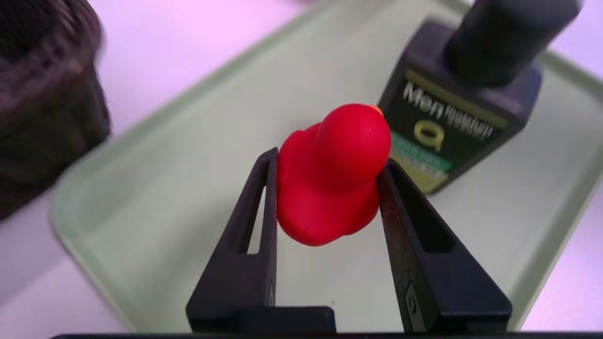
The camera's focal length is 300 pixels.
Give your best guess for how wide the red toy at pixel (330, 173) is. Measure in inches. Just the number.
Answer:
1.4
